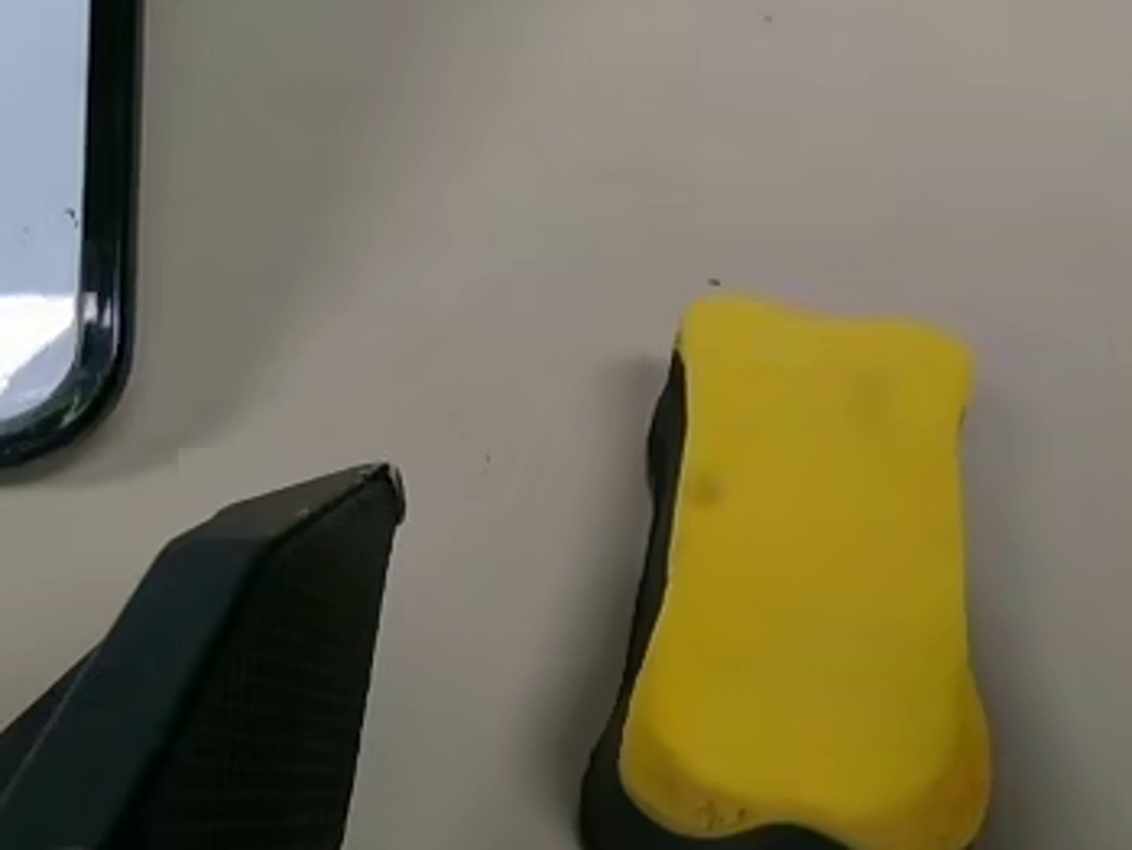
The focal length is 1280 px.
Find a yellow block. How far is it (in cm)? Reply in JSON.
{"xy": [802, 689], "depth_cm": 11.4}
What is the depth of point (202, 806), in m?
0.07
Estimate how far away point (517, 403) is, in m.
0.15
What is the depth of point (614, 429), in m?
0.15
